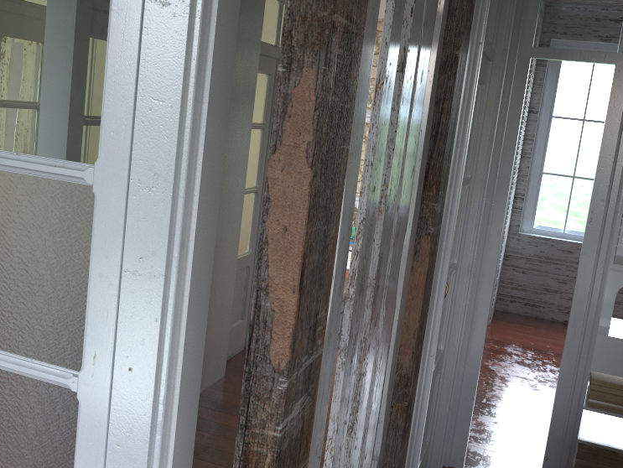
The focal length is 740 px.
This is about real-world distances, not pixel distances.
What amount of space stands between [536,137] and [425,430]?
4.54 meters

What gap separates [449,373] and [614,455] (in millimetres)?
875

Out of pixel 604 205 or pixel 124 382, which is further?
pixel 604 205

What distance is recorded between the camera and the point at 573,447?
379 cm

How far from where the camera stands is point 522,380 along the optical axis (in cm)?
553

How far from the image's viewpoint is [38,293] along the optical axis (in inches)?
60.0

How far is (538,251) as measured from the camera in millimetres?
7374

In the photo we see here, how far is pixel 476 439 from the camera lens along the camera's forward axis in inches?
172

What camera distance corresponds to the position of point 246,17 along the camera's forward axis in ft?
13.9

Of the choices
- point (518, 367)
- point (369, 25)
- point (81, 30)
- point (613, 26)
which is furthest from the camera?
point (518, 367)

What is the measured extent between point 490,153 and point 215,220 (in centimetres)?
240

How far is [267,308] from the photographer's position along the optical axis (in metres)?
1.05

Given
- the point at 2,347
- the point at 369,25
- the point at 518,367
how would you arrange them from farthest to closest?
the point at 518,367 > the point at 2,347 > the point at 369,25

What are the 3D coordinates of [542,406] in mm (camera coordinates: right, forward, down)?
(1534, 5060, 1144)

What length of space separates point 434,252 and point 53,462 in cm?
131

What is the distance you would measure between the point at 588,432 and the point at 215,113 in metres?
3.21

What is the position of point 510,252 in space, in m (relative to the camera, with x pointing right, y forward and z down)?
(1.96, 7.46, 0.18)

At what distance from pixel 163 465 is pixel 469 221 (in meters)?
2.48

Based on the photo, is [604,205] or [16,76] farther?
[604,205]

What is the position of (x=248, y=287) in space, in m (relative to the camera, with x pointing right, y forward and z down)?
(-0.45, 5.26, 0.38)

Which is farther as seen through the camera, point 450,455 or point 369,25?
point 450,455

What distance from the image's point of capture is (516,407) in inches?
196

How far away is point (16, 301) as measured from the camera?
154 cm
